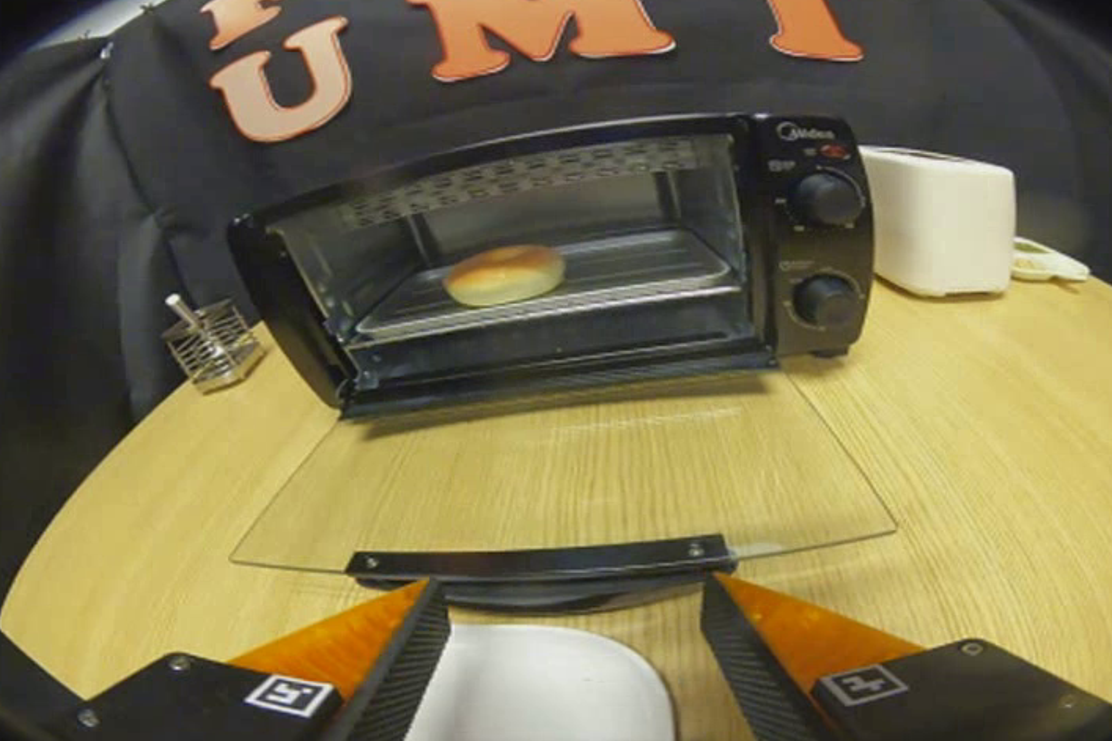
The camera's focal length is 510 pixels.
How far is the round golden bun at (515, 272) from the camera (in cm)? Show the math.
Physical size ≈ 7.5 cm
Edges: (443, 285), (563, 265)
Size in the image = √((563 − 443)² + (285 − 265)²) = 122 px
Distance from the camera = focal length × physical size ÷ size in the image = 510 × 7.5 ÷ 122 = 31.4 cm
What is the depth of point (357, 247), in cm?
32.9
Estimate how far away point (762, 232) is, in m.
0.227
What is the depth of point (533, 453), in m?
0.274
